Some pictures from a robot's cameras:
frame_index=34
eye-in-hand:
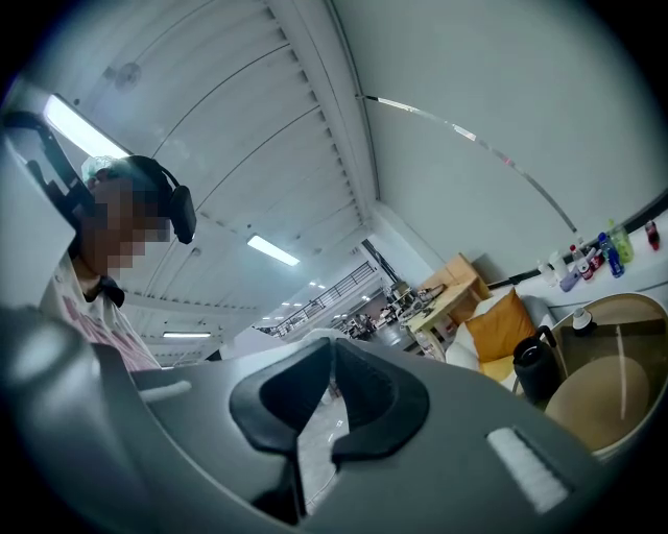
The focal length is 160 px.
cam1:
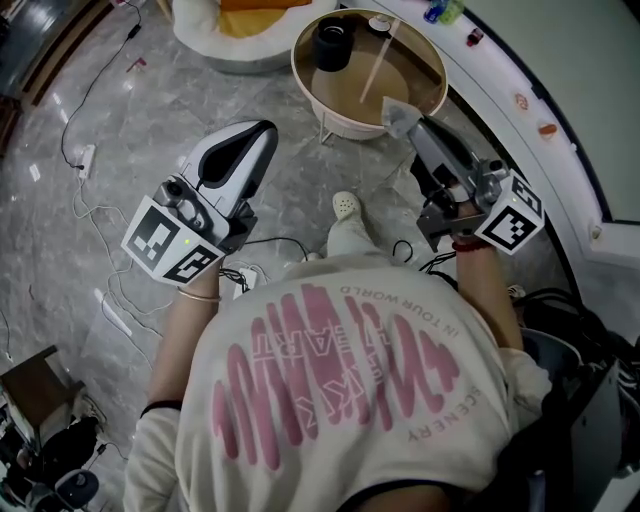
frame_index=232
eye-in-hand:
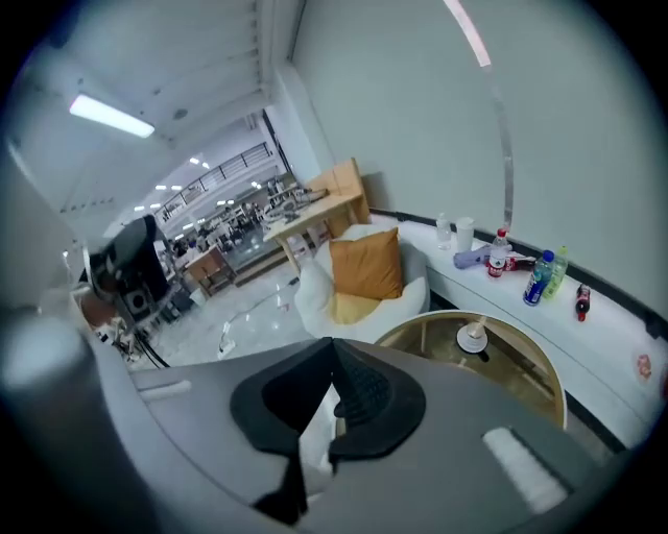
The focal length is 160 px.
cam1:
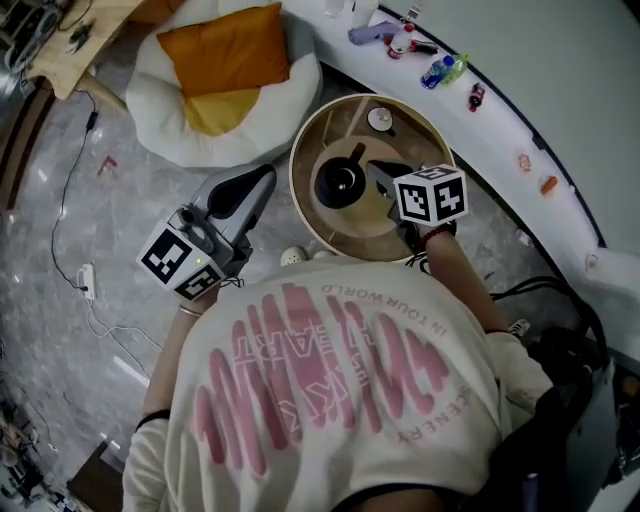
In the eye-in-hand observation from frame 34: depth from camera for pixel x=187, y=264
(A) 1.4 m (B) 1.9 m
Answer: B
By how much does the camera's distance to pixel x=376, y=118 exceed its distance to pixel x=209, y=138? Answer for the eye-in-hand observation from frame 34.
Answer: 0.2 m
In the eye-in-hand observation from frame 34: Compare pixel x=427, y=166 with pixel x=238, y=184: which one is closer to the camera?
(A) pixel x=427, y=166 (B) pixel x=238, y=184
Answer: A
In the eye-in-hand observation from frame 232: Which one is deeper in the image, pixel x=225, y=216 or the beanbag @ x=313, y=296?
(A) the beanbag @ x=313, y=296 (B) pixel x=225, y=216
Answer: B
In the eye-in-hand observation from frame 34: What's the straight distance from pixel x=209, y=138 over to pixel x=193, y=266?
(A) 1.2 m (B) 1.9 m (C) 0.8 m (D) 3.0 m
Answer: B
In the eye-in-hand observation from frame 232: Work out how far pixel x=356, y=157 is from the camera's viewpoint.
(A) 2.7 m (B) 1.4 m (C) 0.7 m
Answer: B
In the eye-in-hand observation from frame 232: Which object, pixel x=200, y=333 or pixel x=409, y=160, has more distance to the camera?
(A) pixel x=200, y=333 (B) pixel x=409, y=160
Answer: A
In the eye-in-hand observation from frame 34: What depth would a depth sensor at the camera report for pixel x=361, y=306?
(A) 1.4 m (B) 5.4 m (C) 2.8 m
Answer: B
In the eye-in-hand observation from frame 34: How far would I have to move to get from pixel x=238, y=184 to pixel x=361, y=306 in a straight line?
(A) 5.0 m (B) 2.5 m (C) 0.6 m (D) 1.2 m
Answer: A
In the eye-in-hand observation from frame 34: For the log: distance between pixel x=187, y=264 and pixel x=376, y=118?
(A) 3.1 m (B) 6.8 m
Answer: A
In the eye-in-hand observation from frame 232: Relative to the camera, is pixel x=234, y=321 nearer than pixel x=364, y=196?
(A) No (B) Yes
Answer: A
